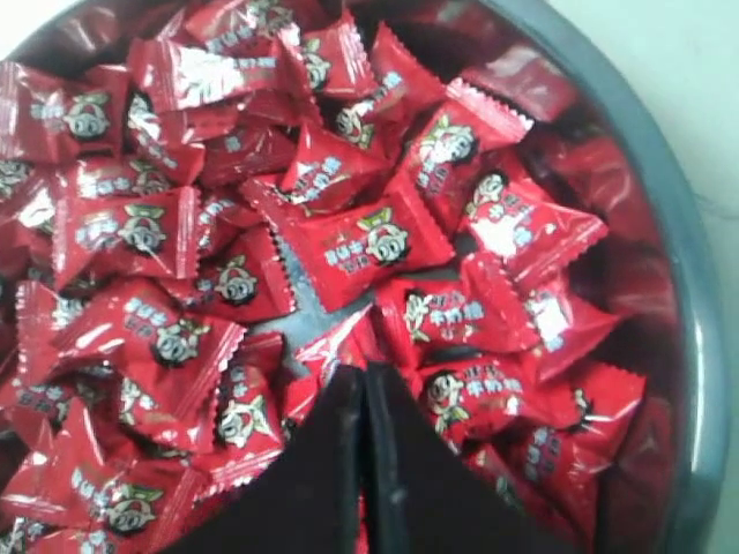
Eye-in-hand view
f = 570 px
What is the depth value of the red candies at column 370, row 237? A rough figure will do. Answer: I'd say 0.16 m.
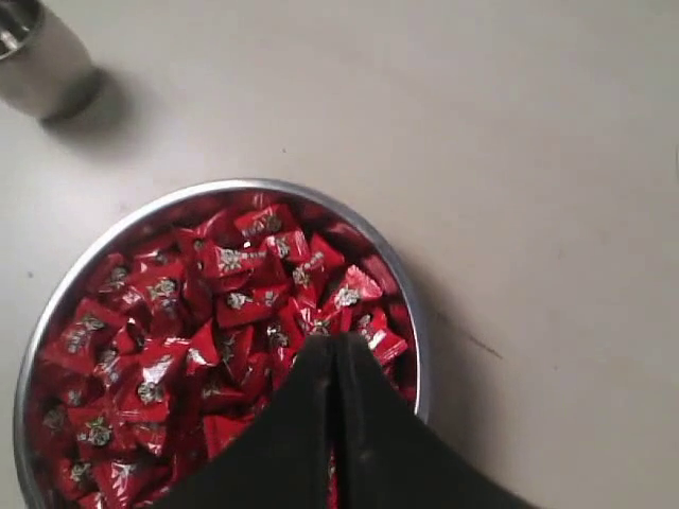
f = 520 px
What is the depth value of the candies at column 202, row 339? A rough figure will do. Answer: I'd say 0.28 m.
